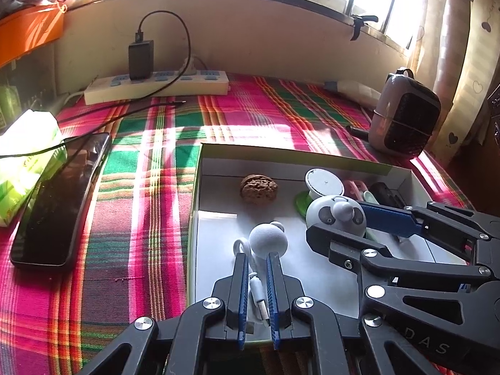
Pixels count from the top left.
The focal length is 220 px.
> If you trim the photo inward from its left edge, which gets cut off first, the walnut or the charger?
the charger
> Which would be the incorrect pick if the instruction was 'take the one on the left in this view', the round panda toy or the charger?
the round panda toy
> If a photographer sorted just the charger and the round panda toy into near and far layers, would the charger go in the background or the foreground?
the background
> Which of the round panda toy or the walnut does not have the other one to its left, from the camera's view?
the walnut
